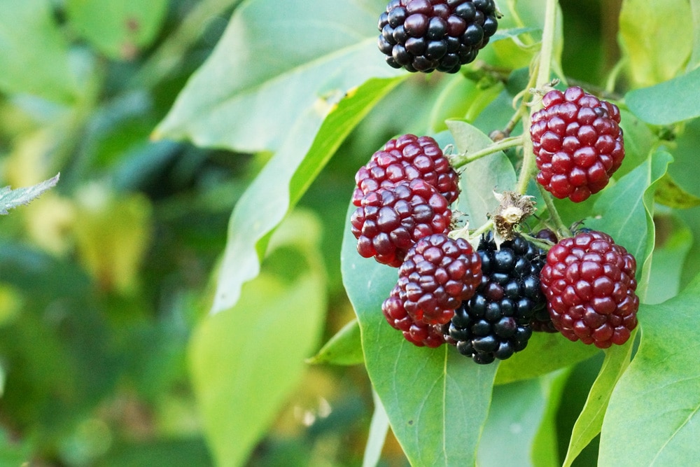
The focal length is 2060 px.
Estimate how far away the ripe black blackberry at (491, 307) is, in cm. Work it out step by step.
Edge pixels: (488, 233), (488, 363)
Real span ≈ 2.1 cm
Apparent span = 363 − 233 = 130 px
Depth = focal length × real span ÷ apparent span = 2060 × 2.1 ÷ 130 = 33.3 cm
